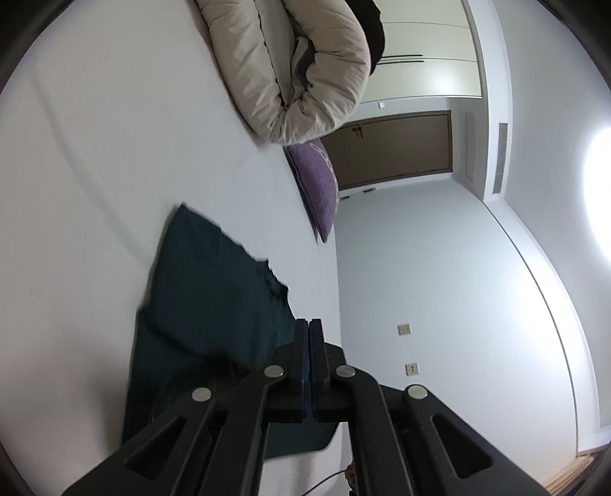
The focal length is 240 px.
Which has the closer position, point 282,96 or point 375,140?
point 282,96

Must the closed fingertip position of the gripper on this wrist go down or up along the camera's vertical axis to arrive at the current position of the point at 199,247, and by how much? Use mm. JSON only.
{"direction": "up", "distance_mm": 55}

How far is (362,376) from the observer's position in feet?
0.24

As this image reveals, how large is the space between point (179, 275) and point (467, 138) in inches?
130.33

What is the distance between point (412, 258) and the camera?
210.2 centimetres

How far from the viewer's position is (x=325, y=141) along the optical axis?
8.318ft

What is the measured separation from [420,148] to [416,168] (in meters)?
0.30

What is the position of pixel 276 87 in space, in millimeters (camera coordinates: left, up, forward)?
(68, 432, 456)

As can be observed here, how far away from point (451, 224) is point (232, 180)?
253.8 centimetres

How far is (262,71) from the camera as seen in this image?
406mm

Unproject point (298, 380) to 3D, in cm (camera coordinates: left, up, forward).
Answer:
(0.2, -4.1, 7.4)

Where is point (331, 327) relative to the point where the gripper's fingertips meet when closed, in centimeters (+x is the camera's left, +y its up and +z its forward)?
(-11.8, -24.3, 84.1)

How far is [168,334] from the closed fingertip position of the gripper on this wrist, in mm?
176

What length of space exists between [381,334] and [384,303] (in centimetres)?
28.2

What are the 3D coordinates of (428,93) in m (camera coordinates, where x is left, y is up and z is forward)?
(-1.228, 1.676, 1.611)

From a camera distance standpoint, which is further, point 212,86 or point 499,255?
point 499,255

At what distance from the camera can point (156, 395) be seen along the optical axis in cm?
17.3

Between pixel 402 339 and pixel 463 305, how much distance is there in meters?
0.64

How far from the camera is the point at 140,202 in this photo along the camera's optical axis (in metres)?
0.20

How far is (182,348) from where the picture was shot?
0.23 metres

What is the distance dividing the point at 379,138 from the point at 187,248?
2.87 meters

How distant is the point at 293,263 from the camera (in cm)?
67.1

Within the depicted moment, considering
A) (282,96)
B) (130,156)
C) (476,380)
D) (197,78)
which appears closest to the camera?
(130,156)

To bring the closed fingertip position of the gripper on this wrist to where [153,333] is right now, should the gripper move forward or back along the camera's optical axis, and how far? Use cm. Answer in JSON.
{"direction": "forward", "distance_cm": 6.6}

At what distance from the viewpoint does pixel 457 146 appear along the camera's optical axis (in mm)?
2330

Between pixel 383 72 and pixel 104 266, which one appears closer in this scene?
pixel 104 266

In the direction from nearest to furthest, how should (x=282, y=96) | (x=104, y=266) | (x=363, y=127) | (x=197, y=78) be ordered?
1. (x=104, y=266)
2. (x=197, y=78)
3. (x=282, y=96)
4. (x=363, y=127)
